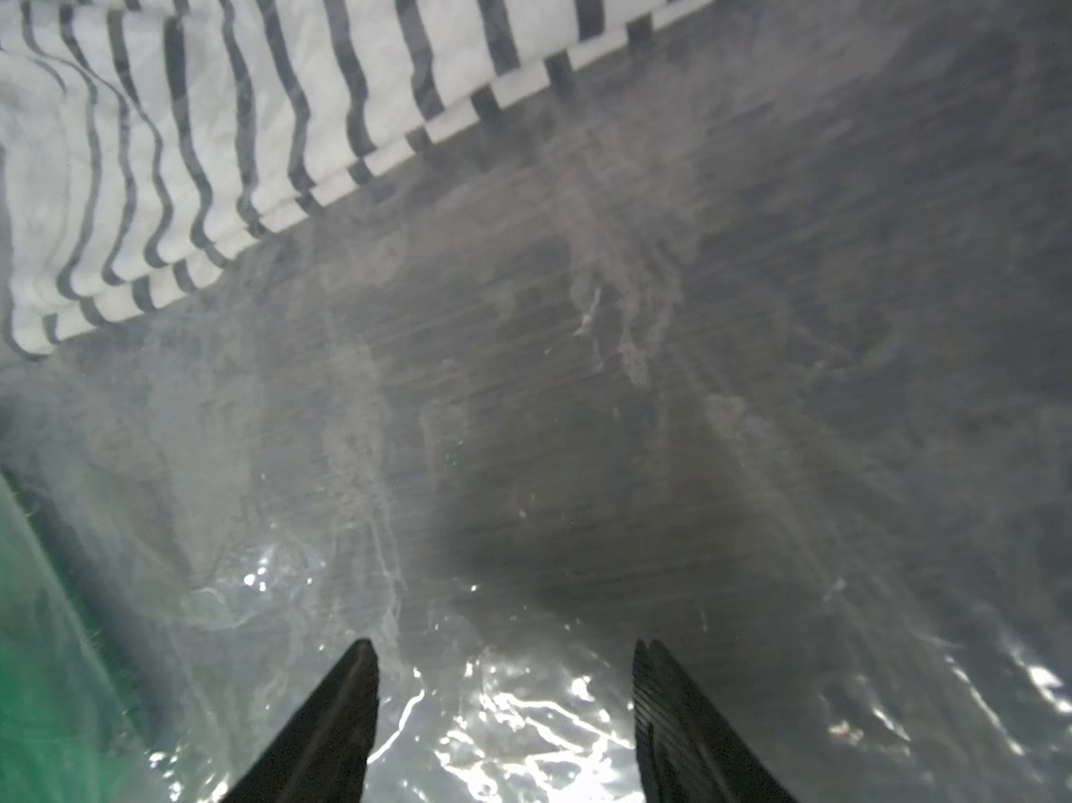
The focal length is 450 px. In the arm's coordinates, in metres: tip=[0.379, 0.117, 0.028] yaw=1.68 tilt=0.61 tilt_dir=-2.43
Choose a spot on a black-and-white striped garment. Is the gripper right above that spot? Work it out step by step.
Black-and-white striped garment: at (242, 135)
Where the gripper would land: (541, 634)
Error right in the picture ≈ -0.087 m
Error up in the picture ≈ 0.122 m
Picture right, in the arm's axes = (cos(yaw), sin(yaw)) = (cos(1.68), sin(1.68)) = (-0.109, 0.994)
Picture up, in the arm's axes = (-sin(yaw), cos(yaw)) = (-0.994, -0.109)
Move = error right × picture right + error up × picture up = -0.087 × (-0.109, 0.994) + 0.122 × (-0.994, -0.109) = (-0.112, -0.100) m
Goal = tip + move = (0.379, 0.117) + (-0.112, -0.100) = (0.267, 0.017) m
Distance to move = √((-0.112)² + (-0.100)²) = 0.150 m
Lined up (within 0.02 m)? 0.150 ≥ 0.02, so no
